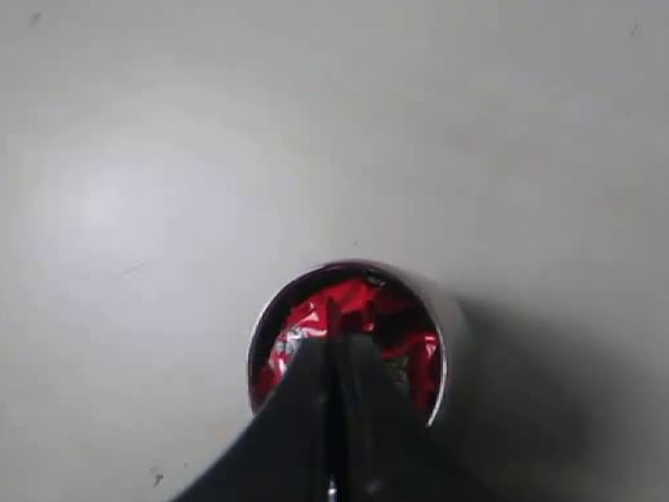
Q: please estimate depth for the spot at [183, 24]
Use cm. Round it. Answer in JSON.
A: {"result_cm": 35}
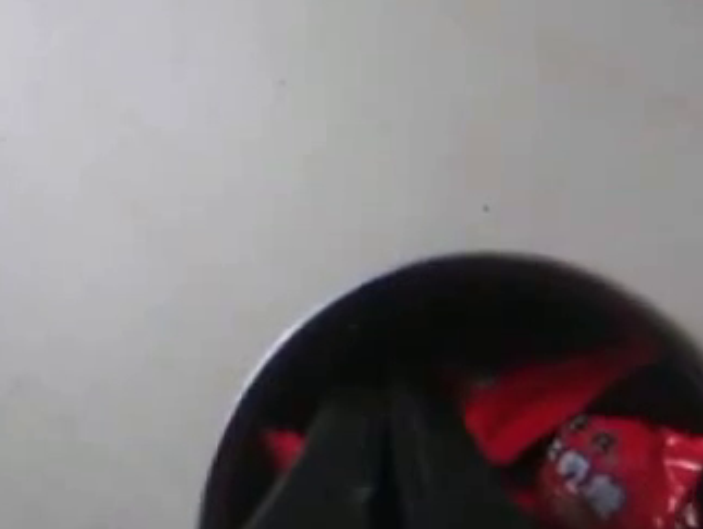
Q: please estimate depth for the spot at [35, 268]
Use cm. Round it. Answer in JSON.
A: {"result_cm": 23}
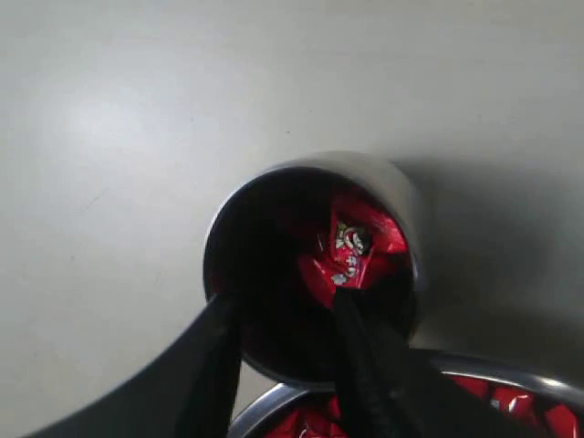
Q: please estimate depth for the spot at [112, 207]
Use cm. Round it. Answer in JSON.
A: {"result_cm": 25}
